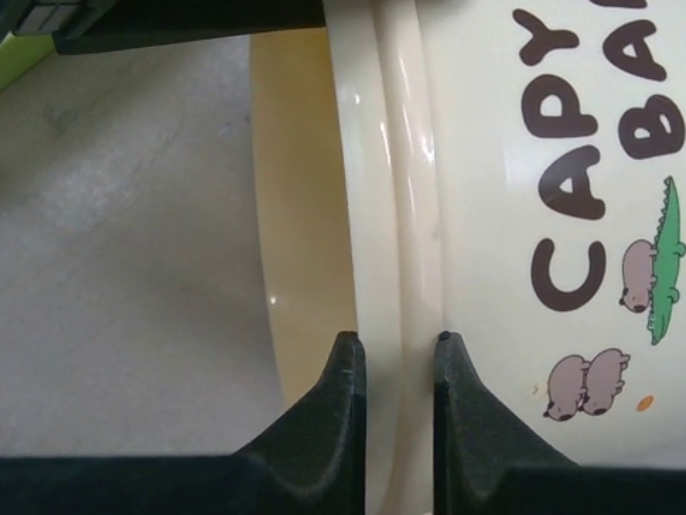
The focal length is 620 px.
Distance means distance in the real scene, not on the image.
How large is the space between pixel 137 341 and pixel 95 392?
34mm

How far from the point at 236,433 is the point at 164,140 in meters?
0.167

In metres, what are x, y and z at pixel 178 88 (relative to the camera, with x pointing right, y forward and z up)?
(-0.090, 0.358, 0.094)

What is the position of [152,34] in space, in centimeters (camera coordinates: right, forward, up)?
(-4.1, 14.2, 4.9)

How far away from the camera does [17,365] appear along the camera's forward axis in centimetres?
33.3

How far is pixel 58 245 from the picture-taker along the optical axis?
0.342 m

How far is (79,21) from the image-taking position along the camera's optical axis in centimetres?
11.7

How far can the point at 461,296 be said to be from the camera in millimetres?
144

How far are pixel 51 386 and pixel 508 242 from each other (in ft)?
0.911

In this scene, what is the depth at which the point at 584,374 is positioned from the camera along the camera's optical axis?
0.161 metres

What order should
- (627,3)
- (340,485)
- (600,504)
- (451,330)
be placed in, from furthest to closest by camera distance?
(627,3), (451,330), (340,485), (600,504)

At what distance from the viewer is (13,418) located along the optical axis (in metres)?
0.331

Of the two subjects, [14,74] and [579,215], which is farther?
[14,74]

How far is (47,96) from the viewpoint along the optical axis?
34.7cm

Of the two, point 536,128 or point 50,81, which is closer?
point 536,128

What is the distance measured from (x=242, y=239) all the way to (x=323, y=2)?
0.693ft

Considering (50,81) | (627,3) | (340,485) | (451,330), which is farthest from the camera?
(50,81)

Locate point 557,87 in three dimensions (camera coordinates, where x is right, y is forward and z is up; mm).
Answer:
(55, 155, 44)

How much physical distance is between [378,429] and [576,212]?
0.240ft

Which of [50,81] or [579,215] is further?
[50,81]

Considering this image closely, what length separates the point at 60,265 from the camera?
34.1cm

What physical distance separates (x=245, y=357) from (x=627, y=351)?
232mm

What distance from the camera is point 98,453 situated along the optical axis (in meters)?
0.335
